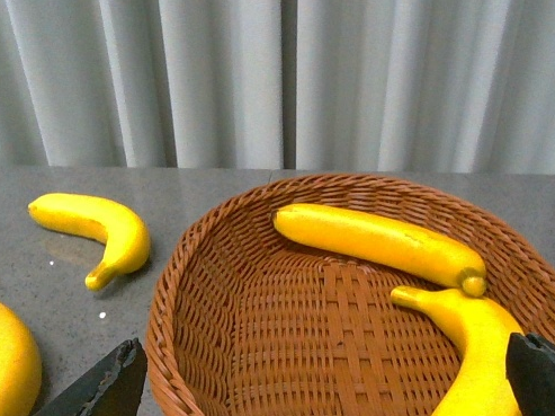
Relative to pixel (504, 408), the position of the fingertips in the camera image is higher.
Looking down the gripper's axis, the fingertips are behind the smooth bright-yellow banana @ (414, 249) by 23.4 cm.
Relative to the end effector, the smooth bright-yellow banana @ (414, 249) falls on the right.
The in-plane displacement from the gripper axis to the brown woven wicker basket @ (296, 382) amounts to 0.4 cm to the right and 14.9 cm down.
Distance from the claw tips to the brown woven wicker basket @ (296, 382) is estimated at 19.7 cm.
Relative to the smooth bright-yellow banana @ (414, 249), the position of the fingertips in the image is lower.
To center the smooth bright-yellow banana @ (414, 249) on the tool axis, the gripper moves 10.2 cm to the right and 11.2 cm down.
